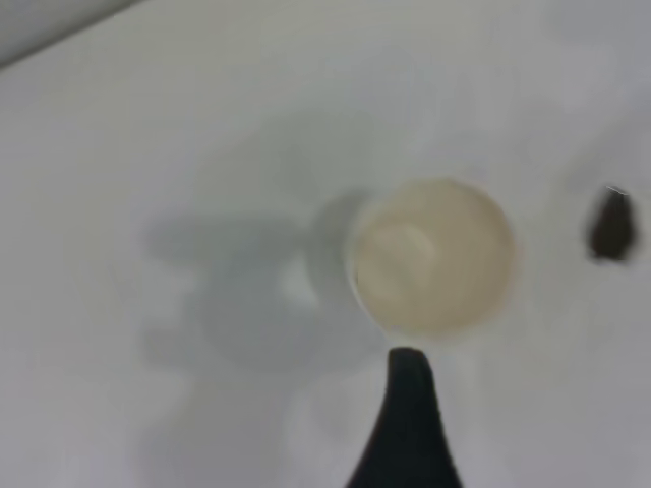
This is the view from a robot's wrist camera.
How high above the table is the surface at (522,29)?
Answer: 0.0 in.
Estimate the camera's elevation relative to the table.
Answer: 17.5 in.
